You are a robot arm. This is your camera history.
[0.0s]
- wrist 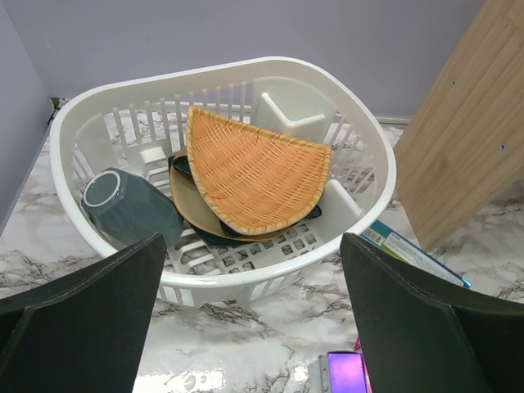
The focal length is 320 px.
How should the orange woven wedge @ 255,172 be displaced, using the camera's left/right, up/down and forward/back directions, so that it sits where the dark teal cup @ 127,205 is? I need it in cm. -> left by 13.6, down by 4.9, back by 13.9
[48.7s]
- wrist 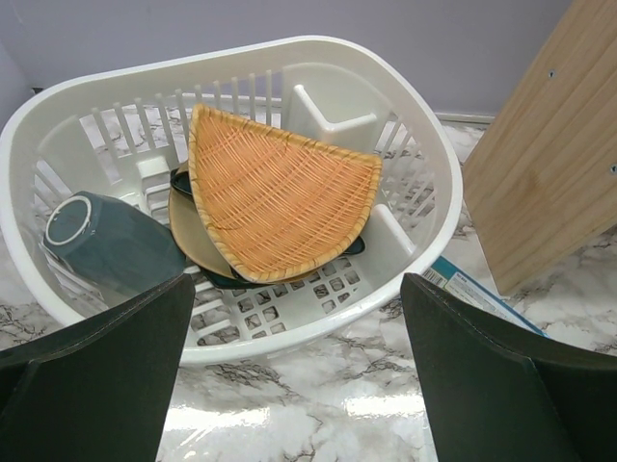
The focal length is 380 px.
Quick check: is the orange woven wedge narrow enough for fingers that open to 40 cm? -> Yes
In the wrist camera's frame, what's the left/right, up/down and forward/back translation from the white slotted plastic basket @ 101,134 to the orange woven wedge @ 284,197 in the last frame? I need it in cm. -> right by 19.8, down by 6.7, forward by 2.9
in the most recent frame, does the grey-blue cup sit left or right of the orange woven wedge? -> left
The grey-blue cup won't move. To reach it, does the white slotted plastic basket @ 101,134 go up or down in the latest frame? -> down
